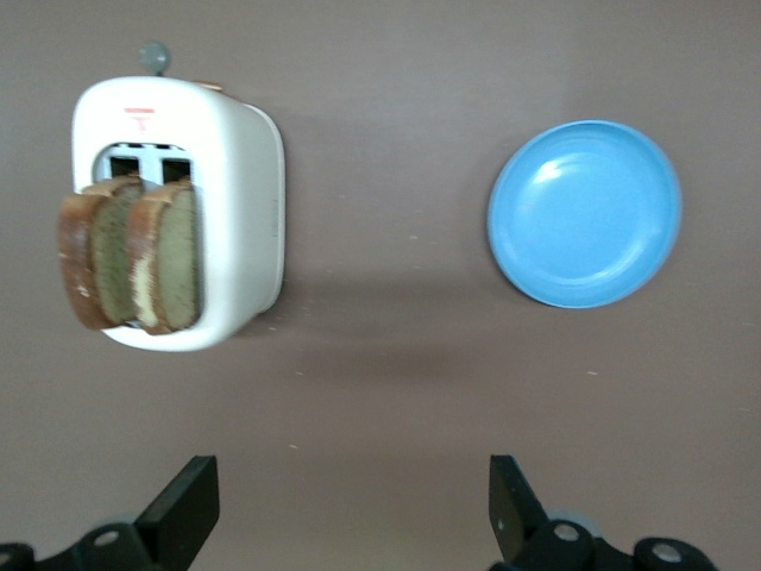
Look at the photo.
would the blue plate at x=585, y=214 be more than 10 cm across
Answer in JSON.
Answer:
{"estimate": true}
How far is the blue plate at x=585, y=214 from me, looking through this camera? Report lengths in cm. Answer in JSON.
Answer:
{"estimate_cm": 50}
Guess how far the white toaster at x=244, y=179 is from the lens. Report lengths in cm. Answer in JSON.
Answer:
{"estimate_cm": 39}
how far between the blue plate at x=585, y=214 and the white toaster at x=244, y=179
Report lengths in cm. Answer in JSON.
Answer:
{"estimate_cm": 36}
